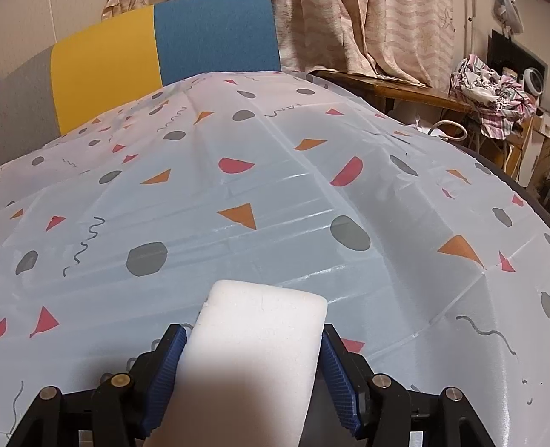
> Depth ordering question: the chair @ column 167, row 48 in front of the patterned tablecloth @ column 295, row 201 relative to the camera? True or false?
false
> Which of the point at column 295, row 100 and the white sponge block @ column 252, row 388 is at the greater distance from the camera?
Looks like the point at column 295, row 100.
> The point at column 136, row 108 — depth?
Close to 53.6 cm.
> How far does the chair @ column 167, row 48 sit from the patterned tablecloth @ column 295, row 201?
I get 75.2 cm.
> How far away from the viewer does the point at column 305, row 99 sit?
Its depth is about 37.4 cm.
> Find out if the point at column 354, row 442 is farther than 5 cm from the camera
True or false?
true
